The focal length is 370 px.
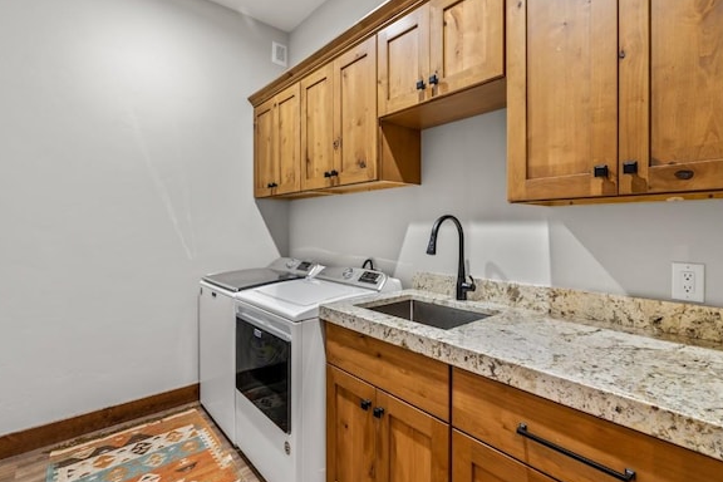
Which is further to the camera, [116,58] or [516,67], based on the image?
[116,58]

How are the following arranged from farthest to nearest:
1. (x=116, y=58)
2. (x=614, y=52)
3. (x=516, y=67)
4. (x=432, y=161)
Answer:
(x=116, y=58) → (x=432, y=161) → (x=516, y=67) → (x=614, y=52)

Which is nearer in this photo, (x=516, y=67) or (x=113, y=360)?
(x=516, y=67)

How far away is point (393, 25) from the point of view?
162 centimetres

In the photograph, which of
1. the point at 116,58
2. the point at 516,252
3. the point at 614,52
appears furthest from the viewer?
the point at 116,58

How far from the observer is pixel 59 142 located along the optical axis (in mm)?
2144

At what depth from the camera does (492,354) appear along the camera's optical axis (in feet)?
3.20

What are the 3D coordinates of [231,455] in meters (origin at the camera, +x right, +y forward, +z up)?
(-0.69, 2.03, -1.15)

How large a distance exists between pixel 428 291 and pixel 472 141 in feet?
2.55

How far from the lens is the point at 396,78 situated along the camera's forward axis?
5.36 ft

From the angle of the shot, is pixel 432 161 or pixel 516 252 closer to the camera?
pixel 516 252

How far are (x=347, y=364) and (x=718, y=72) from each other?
4.69ft

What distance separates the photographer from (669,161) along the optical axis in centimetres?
91

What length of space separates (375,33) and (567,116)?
3.38 feet

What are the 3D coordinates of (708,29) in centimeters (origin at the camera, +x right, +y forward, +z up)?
(83, 84, 50)

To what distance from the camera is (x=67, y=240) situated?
2184 millimetres

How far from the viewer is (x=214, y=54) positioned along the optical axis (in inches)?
105

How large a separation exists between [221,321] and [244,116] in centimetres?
155

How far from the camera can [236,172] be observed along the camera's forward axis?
9.21 ft

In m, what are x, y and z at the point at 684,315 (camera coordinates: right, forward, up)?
(1.00, 1.11, -0.23)

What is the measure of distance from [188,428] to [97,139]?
5.99ft

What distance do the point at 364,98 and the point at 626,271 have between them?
133cm

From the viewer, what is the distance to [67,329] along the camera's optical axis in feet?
7.24
